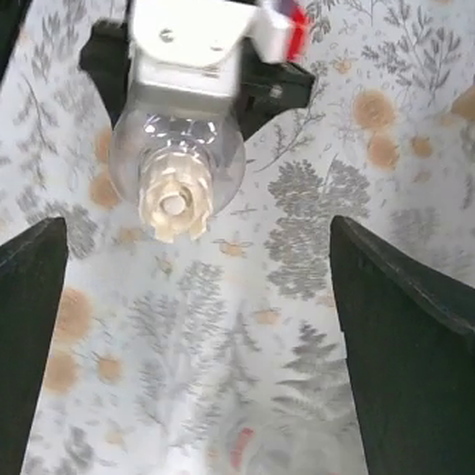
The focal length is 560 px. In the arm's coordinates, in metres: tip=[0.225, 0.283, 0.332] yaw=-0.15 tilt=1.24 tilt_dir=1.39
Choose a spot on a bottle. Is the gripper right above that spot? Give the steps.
Bottle: at (178, 168)
Where the gripper would land: (166, 324)
Gap right in the picture ≈ -0.002 m
Gap up in the picture ≈ 0.042 m
Picture right, in the arm's axes = (cos(yaw), sin(yaw)) = (cos(-0.15), sin(-0.15)) = (0.989, -0.149)
Picture up, in the arm's axes = (-sin(yaw), cos(yaw)) = (0.149, 0.989)
Move = gap right · picture right + gap up · picture up = -0.002 · (0.989, -0.149) + 0.042 · (0.149, 0.989) = (0.004, 0.042) m
Target = tip + move = (0.225, 0.283) + (0.004, 0.042) = (0.229, 0.325) m
Length of the move = √(0.004² + 0.042²) = 0.042 m
Lined up (within 0.02 m)? 0.042 ≥ 0.02, so no
